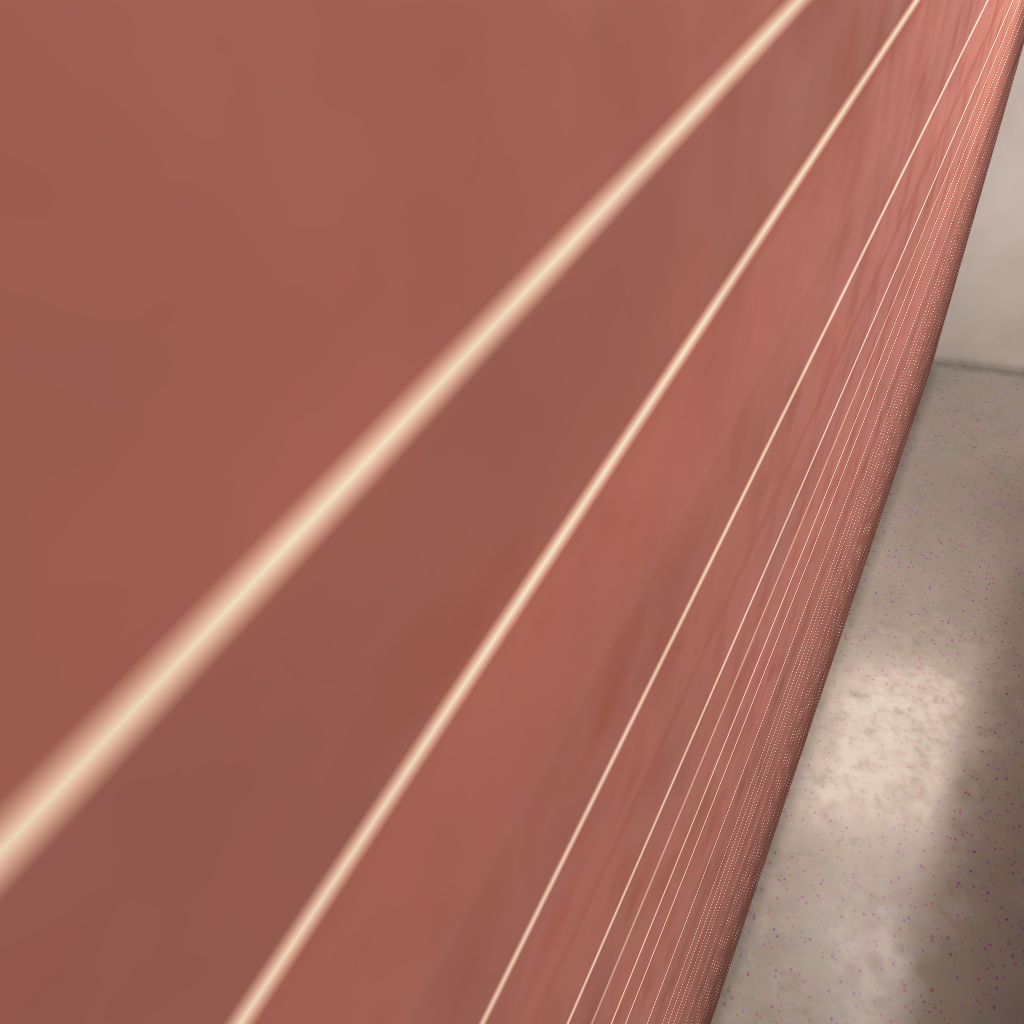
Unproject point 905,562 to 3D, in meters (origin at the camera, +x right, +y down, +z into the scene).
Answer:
(1.438, 0.185, 2.418)

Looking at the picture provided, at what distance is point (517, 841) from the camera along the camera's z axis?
8.20 inches

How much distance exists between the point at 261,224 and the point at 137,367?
0.92 inches

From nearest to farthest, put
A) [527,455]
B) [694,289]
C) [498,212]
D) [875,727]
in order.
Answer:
[498,212] < [527,455] < [694,289] < [875,727]

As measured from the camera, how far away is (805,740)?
204.6 cm

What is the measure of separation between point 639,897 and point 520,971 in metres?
0.190

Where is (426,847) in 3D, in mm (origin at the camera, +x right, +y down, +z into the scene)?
(-21, 80, 159)

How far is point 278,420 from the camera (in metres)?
0.091

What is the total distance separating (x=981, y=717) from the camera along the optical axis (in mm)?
2012

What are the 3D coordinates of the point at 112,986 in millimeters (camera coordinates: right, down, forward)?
(-56, 66, 92)

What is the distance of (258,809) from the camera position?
107 mm

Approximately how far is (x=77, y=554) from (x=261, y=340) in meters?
0.033

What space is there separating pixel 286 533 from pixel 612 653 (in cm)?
16.5

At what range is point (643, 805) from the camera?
0.348m

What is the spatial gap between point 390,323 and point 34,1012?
0.103 metres

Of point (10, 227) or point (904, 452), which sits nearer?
point (10, 227)

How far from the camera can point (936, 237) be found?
1.084 metres

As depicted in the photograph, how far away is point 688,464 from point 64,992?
0.745 feet

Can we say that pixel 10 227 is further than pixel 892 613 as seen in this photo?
No

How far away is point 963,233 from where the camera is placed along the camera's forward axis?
204.4 centimetres

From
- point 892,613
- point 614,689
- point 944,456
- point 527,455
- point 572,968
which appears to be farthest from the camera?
point 944,456

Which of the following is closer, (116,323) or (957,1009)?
(116,323)

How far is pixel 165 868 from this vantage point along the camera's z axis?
3.72 inches
